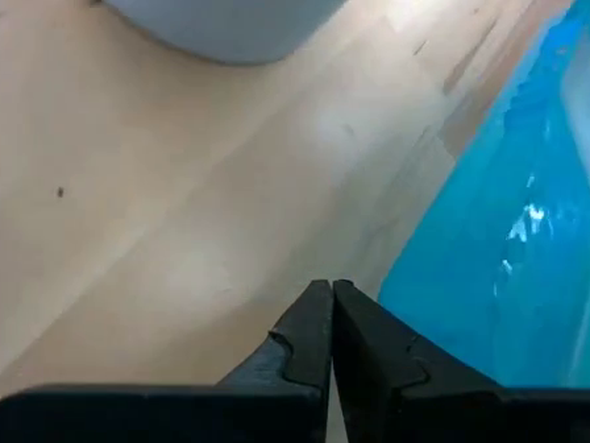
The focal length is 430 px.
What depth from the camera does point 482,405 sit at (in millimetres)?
38

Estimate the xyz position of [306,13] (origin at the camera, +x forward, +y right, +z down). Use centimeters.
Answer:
(11.5, 0.3, -5.6)

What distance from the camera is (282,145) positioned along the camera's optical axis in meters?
0.133

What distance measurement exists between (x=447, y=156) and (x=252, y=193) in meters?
0.096

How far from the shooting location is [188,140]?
116 millimetres

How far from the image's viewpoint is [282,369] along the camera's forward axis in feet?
0.203

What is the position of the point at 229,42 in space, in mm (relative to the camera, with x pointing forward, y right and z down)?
(118, -18, -49)

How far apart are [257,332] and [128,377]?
1.32 inches

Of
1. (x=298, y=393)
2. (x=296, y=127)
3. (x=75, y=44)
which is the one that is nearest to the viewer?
(x=298, y=393)

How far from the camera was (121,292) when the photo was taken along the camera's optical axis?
0.320 ft

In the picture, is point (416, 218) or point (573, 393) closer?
point (573, 393)

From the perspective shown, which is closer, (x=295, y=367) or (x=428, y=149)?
(x=295, y=367)

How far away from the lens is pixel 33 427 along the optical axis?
34 millimetres

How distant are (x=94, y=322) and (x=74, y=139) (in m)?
0.043

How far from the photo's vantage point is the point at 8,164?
9.1 centimetres

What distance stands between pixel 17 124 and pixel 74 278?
3.6cm

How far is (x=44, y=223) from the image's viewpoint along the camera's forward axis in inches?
3.64

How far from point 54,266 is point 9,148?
2.7 cm

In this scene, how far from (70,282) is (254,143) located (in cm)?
6.2

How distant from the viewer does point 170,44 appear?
11.9cm

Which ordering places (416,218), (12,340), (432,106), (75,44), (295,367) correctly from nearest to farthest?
(295,367), (12,340), (75,44), (416,218), (432,106)

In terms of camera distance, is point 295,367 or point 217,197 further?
point 217,197

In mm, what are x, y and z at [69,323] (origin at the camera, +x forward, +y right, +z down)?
(90, -48, 22)
